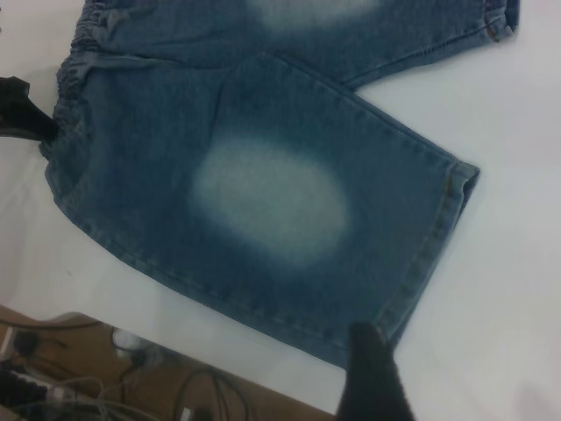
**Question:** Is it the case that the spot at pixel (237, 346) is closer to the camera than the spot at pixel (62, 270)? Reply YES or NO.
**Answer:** YES.

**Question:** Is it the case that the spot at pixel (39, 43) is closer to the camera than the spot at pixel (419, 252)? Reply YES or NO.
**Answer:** NO.

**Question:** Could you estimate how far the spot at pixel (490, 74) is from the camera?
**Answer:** It's about 46 centimeters away.

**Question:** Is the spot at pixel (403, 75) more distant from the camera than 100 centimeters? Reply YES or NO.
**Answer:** NO.

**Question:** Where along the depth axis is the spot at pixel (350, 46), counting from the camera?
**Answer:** Depth: 53 centimeters.

